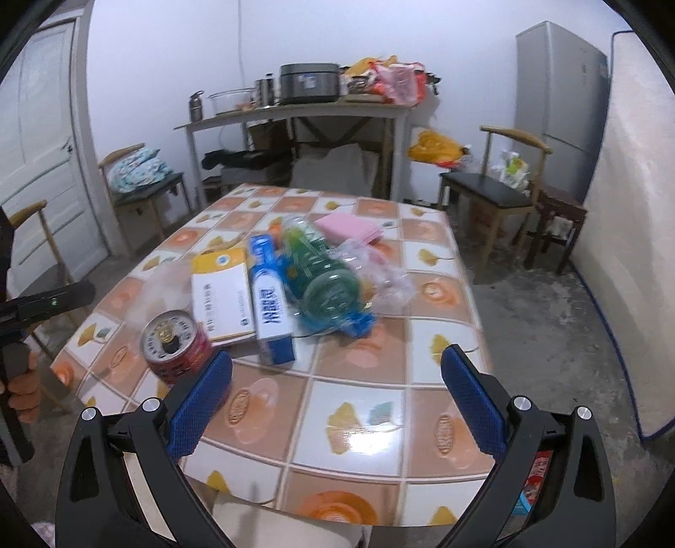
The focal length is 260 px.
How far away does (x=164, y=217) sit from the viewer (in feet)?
5.096

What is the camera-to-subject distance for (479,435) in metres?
0.067

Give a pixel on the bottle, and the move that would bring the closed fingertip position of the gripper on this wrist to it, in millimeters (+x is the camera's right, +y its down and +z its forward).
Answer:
(325, 278), offset (-11, -36, 139)

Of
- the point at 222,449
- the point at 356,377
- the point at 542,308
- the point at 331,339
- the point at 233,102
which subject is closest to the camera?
the point at 222,449

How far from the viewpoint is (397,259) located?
0.415 m

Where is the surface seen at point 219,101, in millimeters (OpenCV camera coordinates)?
(-612, -930, 1026)

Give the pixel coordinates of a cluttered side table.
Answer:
(295,114)

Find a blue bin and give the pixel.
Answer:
(533, 485)

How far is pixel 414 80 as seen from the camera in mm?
802

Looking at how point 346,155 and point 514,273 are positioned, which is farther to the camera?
point 346,155

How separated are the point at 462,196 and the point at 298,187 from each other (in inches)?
37.97

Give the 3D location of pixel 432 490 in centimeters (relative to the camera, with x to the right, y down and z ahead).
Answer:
(8.2, 18.0, 15.3)

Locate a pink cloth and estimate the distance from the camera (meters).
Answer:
(349, 226), 0.451 meters

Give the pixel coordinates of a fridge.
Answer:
(556,106)

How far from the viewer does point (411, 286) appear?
10.47 inches

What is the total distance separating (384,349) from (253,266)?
0.191m

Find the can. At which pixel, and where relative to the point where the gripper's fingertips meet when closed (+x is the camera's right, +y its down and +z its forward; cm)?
[177, 342], offset (-12.8, 1.5, 4.8)

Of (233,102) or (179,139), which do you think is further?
(179,139)

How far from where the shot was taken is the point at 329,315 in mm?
285

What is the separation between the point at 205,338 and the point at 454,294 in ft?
1.050

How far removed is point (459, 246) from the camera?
1336mm

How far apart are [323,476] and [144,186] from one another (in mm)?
1636

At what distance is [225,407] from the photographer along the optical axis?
0.219 meters
